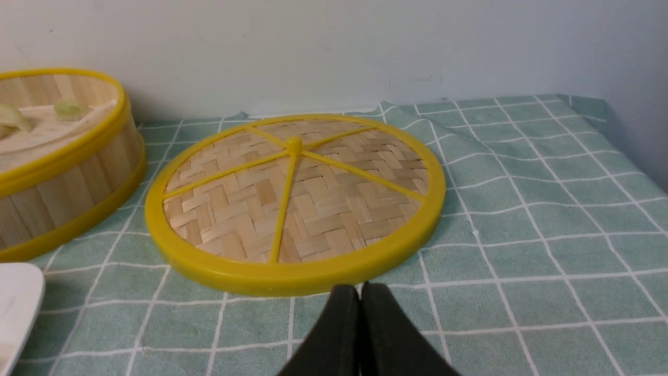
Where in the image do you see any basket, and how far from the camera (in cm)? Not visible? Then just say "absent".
(61, 173), 35.5 centimeters
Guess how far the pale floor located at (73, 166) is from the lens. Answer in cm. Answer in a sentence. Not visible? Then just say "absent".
absent
